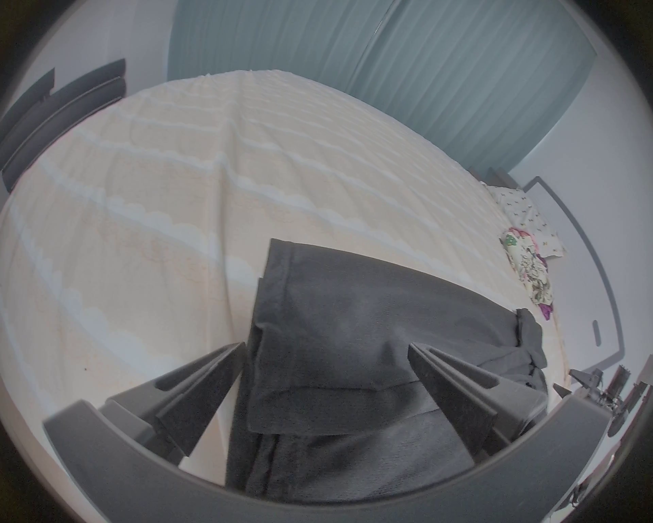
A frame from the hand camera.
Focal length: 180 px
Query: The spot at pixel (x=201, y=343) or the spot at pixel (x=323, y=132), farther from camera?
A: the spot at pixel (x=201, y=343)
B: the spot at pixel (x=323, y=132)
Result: B: the spot at pixel (x=323, y=132)
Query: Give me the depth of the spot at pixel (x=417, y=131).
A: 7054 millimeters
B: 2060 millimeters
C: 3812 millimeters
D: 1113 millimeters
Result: D: 1113 millimeters
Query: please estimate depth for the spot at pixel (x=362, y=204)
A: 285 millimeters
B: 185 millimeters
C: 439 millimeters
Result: B: 185 millimeters
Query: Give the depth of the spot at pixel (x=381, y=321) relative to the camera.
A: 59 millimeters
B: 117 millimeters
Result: B: 117 millimeters
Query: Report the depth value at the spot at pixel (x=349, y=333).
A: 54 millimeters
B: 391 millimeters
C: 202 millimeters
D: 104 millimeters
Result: D: 104 millimeters
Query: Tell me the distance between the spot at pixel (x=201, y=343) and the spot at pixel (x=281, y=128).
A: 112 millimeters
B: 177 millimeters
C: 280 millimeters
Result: C: 280 millimeters
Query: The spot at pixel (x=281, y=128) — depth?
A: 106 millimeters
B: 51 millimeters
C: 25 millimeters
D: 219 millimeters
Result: D: 219 millimeters
